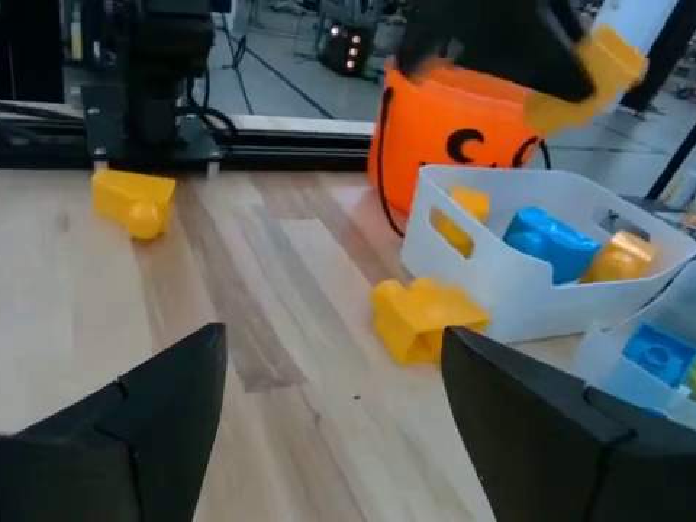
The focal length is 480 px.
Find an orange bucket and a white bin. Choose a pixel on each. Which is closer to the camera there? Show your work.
Orange bucket: at (451, 116), depth: about 41.6 cm
White bin: at (538, 309), depth: about 32.7 cm
Compare the depths: 32.7 < 41.6
Answer: white bin
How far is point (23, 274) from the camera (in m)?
0.315
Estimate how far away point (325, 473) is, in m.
0.238
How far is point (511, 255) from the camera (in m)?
0.304
